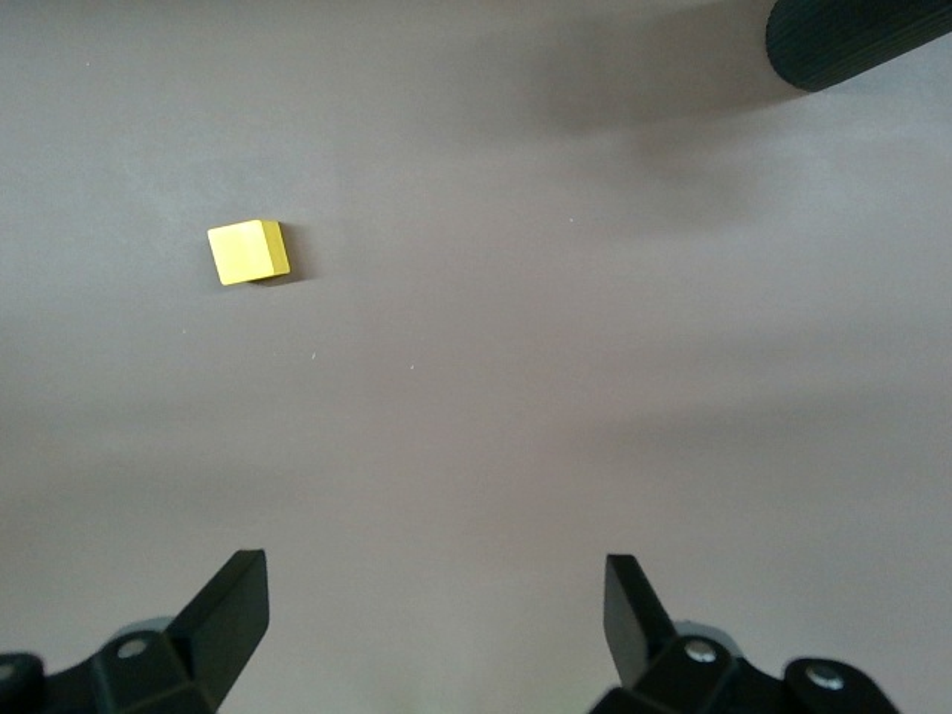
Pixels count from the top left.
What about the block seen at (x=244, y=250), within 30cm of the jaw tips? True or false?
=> False
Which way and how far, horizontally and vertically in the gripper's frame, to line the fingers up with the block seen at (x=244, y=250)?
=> 19.2cm to the left, 11.5cm up
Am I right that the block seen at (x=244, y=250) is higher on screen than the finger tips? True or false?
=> True
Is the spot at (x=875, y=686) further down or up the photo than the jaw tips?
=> Down
